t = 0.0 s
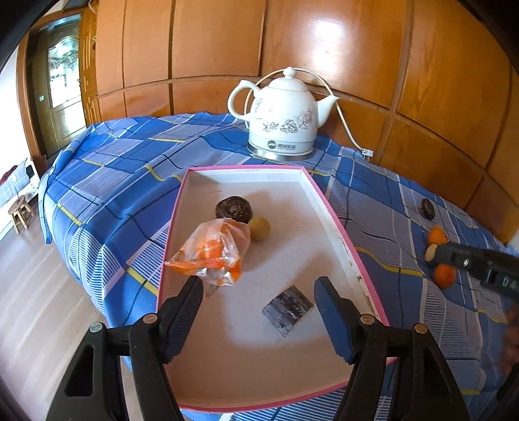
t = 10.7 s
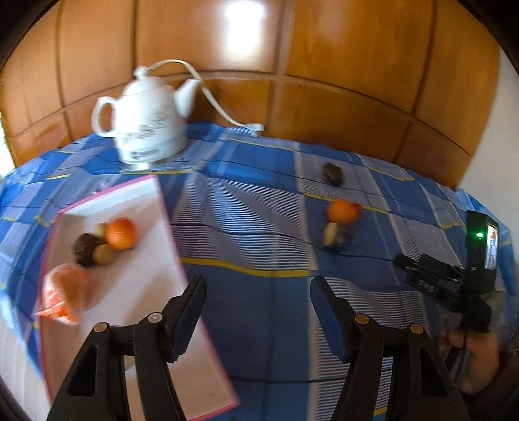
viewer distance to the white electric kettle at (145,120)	10 inches
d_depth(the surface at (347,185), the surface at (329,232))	5 inches
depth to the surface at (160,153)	13 inches
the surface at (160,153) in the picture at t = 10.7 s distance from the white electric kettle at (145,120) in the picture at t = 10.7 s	3 inches
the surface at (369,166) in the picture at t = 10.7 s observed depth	16 inches
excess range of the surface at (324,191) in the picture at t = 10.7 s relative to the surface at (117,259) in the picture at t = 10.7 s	5 inches
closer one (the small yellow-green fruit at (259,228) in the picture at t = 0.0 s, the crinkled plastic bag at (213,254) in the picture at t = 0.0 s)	the crinkled plastic bag
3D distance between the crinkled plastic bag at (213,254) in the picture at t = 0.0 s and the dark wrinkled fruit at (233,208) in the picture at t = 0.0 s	3 inches
